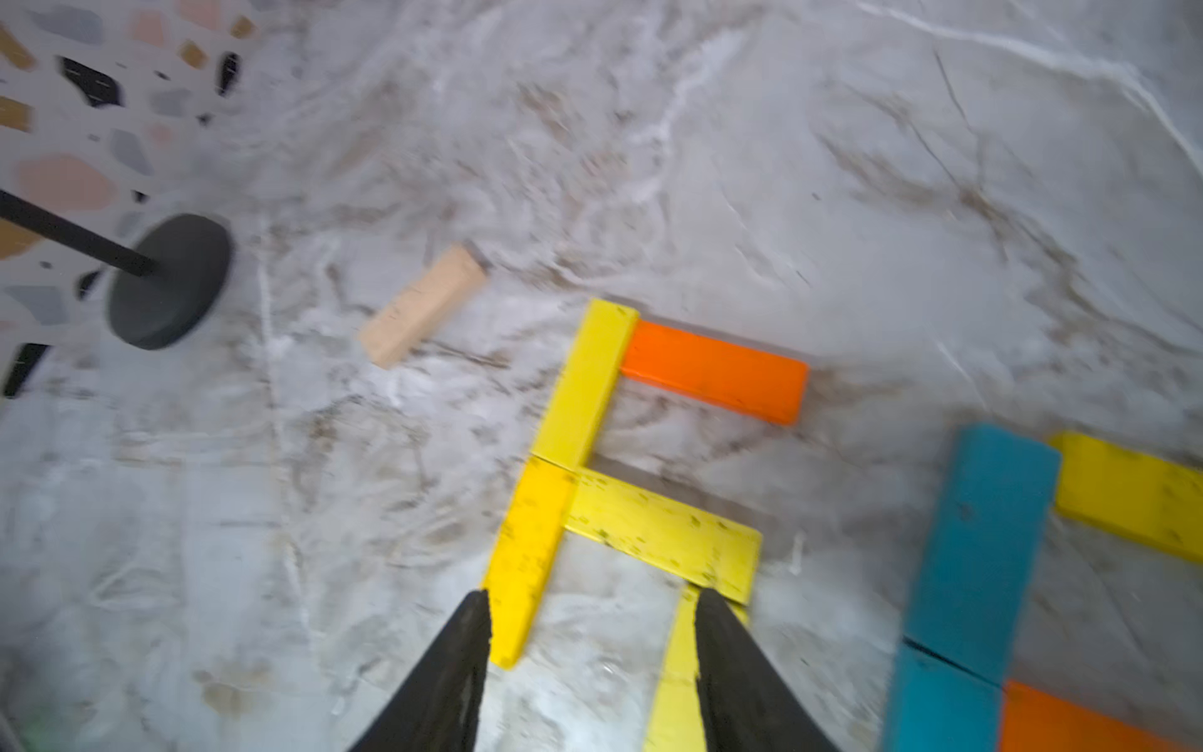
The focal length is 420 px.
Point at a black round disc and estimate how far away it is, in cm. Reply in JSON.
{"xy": [160, 304], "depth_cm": 33.7}
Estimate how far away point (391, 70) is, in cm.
37.6
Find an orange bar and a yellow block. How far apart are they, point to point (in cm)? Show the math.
Orange bar: at (754, 382), depth ≈ 20.8 cm
Yellow block: at (674, 536), depth ≈ 19.6 cm
Offset in the image plane ≈ 7.9 cm
Depth offset = 20.8 − 19.6 = 1.2 cm
Distance = √(offset in the image plane² + depth offset²) = √(7.9² + 1.2²) = 8.0 cm
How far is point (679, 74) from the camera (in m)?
0.294
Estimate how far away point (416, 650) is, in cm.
22.5
